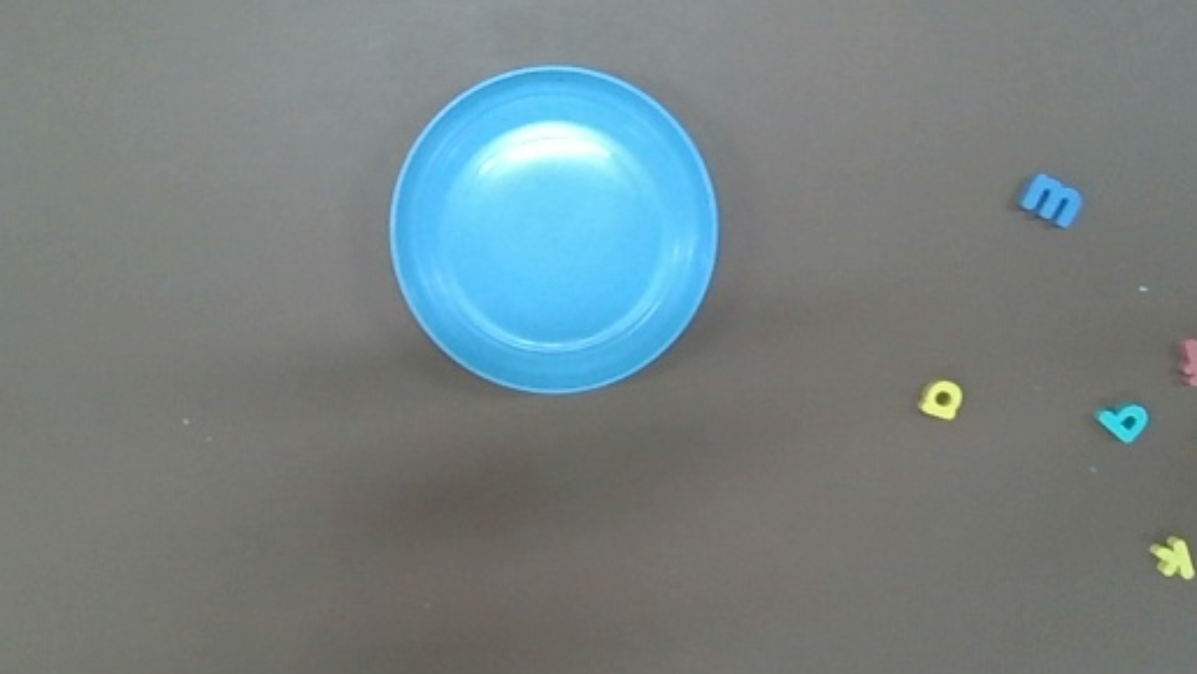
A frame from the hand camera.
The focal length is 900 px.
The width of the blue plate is 7.9 in.
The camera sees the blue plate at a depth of 22.3 in.
